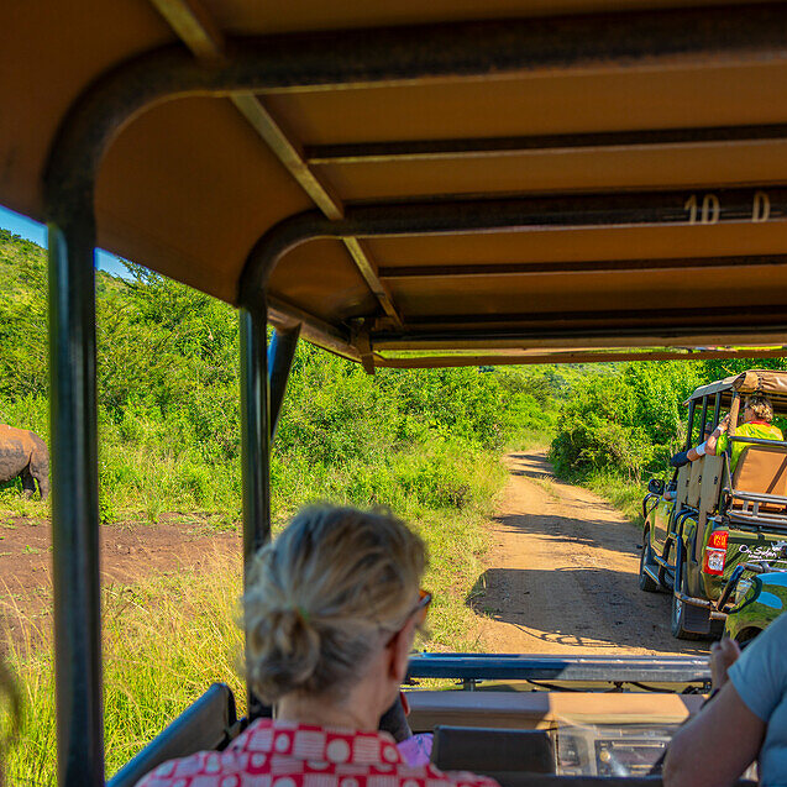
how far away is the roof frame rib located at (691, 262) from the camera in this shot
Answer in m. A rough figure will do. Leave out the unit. 2.5
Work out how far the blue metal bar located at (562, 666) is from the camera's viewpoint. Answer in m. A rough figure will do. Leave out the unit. 2.9
